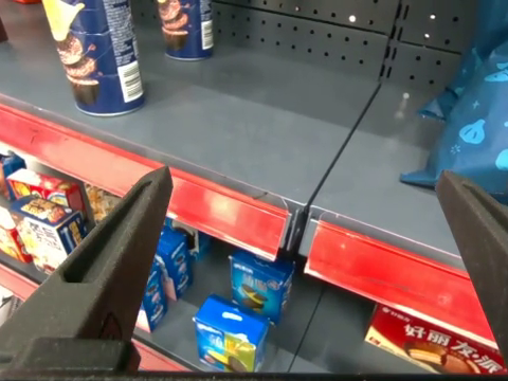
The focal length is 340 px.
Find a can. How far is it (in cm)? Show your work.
Pixel: (91, 22)
Endpoints: (61, 61), (137, 48)
Apparent size = sqrt((137 - 61)^2 + (61 - 48)^2) = 77 px
True size: about 6.4 cm
Depth = focal length * true size / apparent size = 340 * 6.4 / 77 = 28.3 cm
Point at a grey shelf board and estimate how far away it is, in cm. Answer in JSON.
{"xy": [247, 116], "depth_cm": 35.4}
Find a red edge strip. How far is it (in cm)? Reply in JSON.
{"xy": [235, 217], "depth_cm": 27.0}
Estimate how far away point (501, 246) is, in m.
0.086
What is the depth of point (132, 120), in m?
0.327
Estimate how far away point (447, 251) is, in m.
0.230
